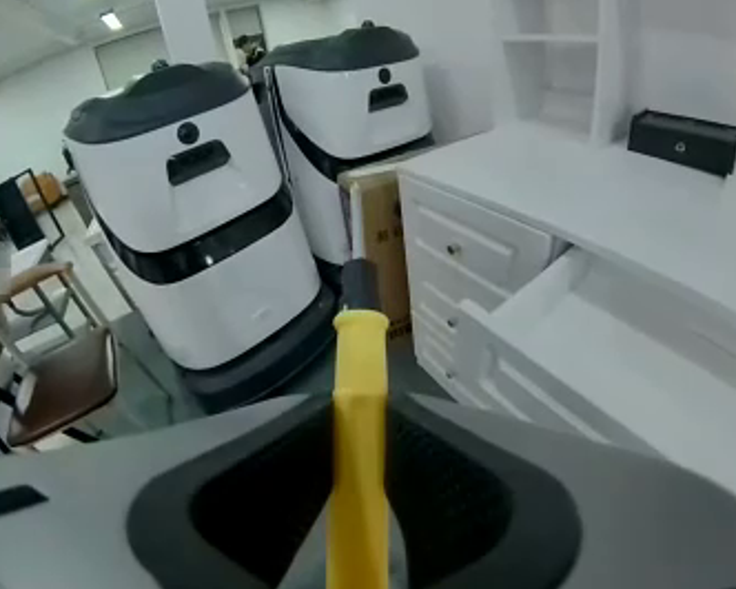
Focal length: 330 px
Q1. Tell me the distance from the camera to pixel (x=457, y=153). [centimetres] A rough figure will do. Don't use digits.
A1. seventy centimetres

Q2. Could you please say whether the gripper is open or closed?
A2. It appears closed

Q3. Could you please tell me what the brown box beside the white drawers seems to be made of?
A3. Cardboard

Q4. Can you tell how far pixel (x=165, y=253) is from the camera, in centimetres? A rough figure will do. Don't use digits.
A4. seventy-six centimetres

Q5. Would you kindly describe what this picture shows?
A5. A wrist or gripper camera looks past a yellow, dark-tipped gripper at two large white and black machines standing beside a white cabinet with an open drawer, with chairs off to the left.

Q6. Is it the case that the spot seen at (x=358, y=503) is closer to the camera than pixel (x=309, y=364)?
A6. yes

